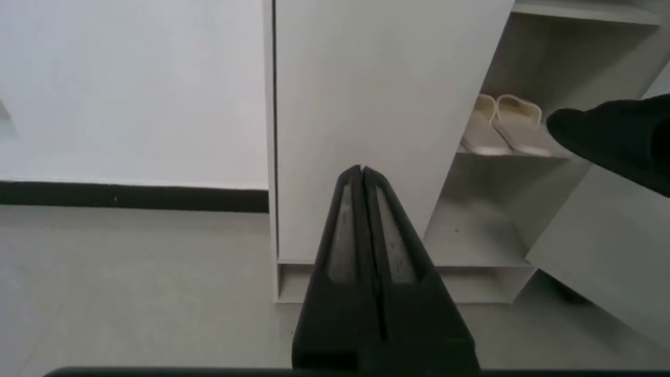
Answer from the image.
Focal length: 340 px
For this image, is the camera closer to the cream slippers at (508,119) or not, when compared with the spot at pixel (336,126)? no
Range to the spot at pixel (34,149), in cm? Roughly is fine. 65 cm or so.
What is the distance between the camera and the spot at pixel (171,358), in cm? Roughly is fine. Its depth is about 54 cm.
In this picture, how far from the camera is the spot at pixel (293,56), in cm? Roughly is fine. It's 32 cm away.
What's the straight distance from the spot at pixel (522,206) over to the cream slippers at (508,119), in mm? It's about 181 mm.
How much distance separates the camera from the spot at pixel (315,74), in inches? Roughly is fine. Somewhere near 13 in.
